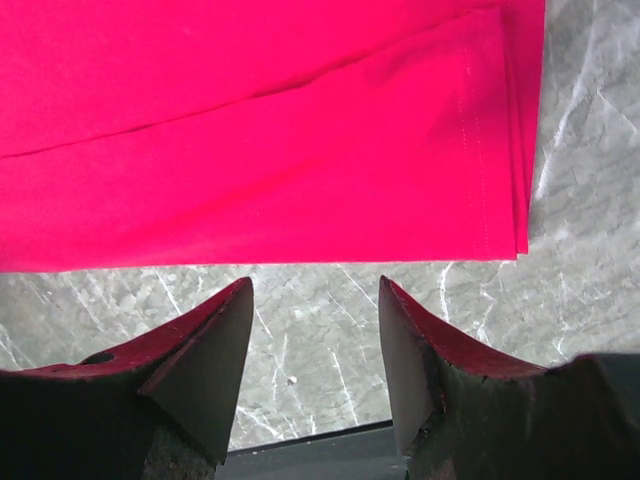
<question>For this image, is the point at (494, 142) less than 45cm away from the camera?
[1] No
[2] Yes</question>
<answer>[2]</answer>
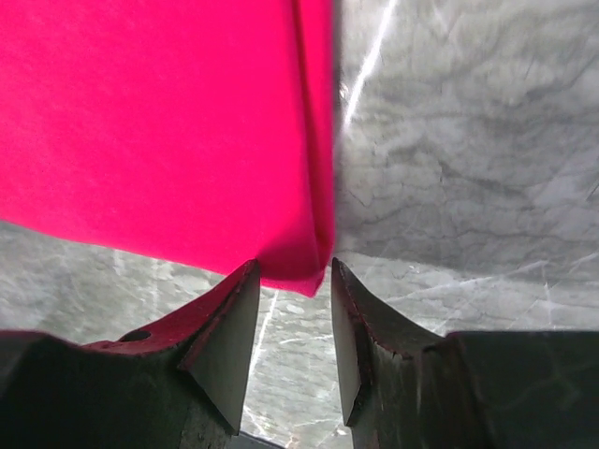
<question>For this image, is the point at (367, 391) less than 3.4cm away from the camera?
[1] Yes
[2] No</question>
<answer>[2]</answer>
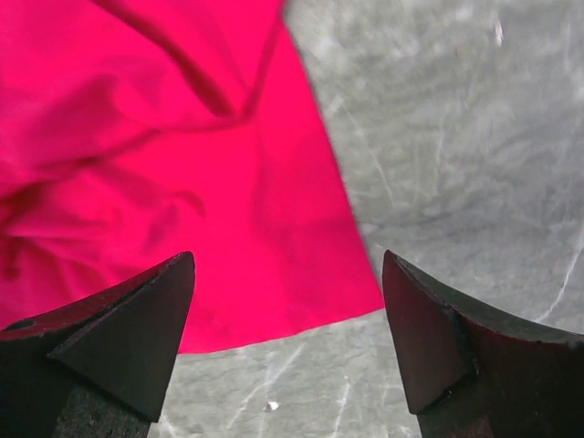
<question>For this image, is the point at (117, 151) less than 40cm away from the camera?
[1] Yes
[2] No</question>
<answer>[1]</answer>
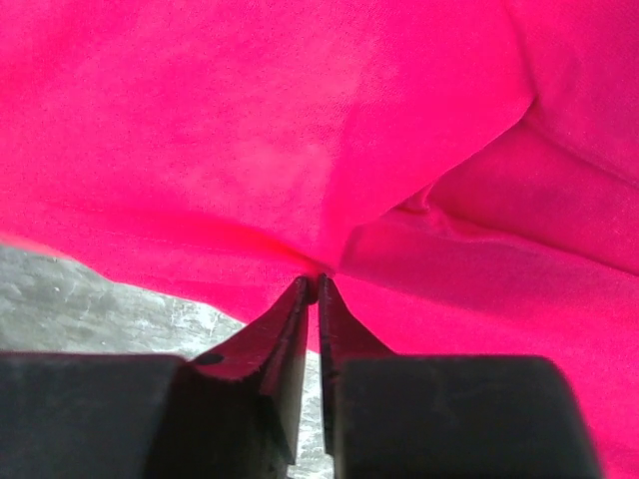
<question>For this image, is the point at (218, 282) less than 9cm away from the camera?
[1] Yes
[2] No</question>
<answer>[2]</answer>
